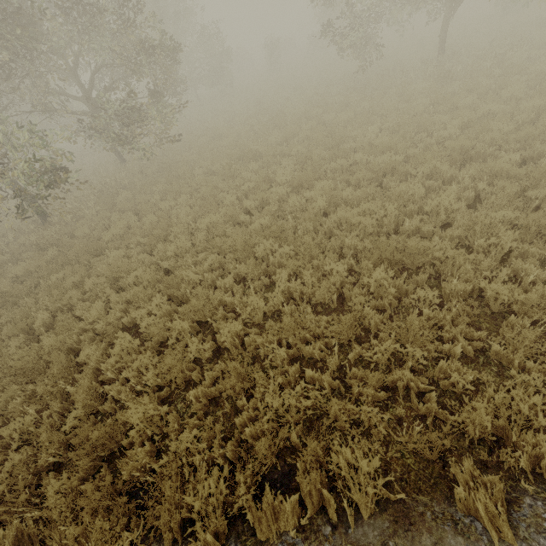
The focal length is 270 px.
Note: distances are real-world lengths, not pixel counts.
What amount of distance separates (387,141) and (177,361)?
865 centimetres

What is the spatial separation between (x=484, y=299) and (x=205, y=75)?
28076 millimetres

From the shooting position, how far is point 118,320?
6527 mm

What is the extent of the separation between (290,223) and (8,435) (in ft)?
23.1

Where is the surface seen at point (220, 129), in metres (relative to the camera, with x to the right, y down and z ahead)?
(-3.09, -8.47, 16.09)

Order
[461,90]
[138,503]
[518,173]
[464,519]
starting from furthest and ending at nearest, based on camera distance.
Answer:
[461,90] > [518,173] > [138,503] > [464,519]

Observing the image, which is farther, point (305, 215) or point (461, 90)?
point (461, 90)

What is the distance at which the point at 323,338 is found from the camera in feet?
15.7

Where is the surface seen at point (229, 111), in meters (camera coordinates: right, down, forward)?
(-3.22, -12.08, 20.39)

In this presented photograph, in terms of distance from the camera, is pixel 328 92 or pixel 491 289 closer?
pixel 491 289

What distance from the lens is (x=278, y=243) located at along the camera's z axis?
6402mm

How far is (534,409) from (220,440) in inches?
148

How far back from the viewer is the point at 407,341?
13.8 ft

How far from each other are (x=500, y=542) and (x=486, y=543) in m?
0.11

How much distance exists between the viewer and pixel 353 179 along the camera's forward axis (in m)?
7.65

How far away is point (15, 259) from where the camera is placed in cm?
1099

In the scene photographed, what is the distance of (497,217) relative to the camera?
528 cm

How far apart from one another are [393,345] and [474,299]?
192 cm

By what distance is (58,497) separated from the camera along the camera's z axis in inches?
138

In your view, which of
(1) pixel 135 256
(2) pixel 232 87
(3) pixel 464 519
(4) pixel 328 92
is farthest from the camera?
(2) pixel 232 87

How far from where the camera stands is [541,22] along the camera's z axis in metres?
13.8

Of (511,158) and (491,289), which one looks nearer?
(491,289)
